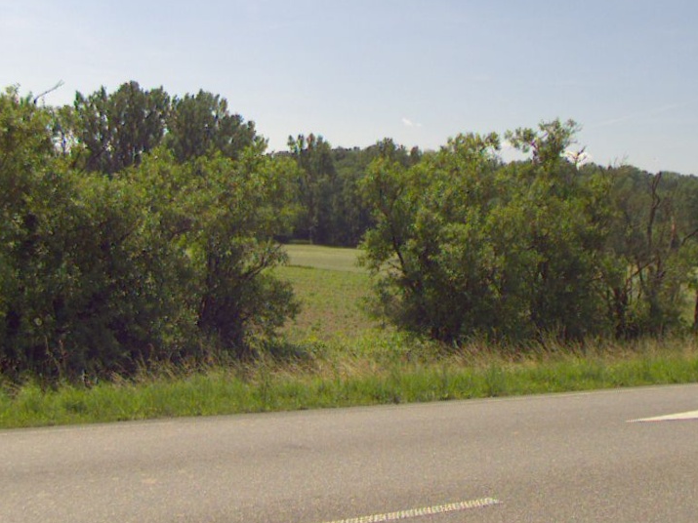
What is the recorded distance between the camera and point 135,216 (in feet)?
59.4

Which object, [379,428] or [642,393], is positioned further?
[642,393]

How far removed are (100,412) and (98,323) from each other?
6992 mm

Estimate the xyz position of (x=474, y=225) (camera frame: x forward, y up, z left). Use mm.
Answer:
(22546, 774, -2837)

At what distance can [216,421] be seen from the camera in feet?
30.0

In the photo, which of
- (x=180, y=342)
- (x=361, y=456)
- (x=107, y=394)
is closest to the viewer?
(x=361, y=456)

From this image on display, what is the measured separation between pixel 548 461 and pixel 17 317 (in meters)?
10.4

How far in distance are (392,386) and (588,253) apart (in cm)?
1429

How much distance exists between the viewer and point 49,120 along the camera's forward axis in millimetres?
17002

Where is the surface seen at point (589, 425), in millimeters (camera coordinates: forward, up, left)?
(9771, -1559, -2334)

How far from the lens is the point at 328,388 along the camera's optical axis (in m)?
11.6

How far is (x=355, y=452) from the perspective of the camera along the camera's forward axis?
25.3ft

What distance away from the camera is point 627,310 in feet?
90.6

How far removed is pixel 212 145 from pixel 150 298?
177 inches

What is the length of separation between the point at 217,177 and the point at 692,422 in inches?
455

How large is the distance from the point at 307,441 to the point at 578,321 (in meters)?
17.7

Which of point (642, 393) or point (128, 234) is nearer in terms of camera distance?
point (642, 393)

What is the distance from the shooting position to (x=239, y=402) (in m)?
10.3

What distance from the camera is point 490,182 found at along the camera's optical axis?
976 inches

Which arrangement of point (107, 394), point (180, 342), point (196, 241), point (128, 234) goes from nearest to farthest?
point (107, 394) → point (128, 234) → point (180, 342) → point (196, 241)

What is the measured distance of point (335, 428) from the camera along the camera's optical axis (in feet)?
29.3

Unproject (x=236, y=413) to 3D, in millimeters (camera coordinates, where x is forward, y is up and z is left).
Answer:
(9474, -1451, 1127)

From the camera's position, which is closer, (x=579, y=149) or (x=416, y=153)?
(x=416, y=153)
